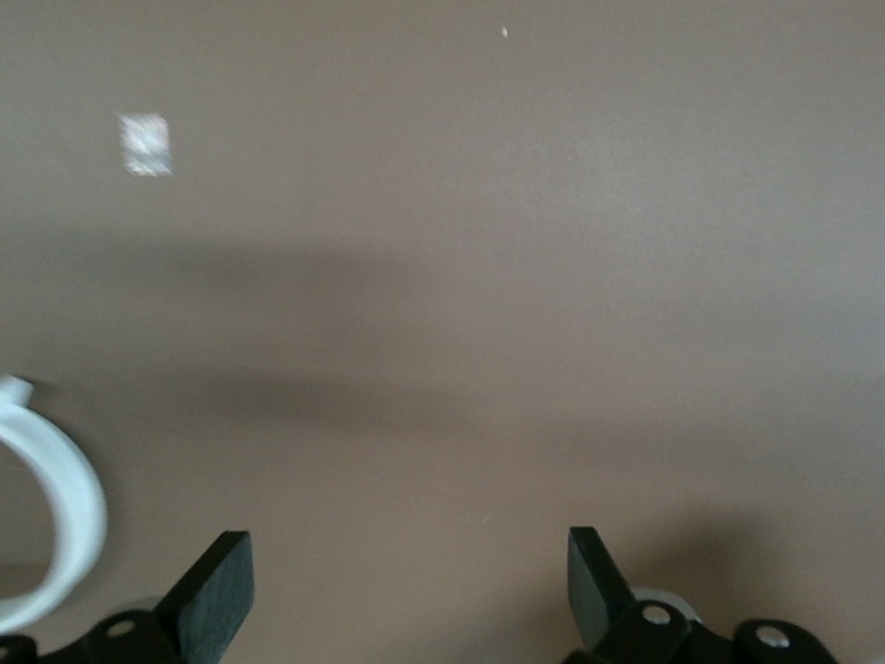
(1) gripper to the white curved clip at (60, 466): go left or go right?
Solution: left
(2) From the fingertips, how far forward (along the gripper axis) is the white curved clip at (60, 466), in cm? Number only.
Solution: 16.7
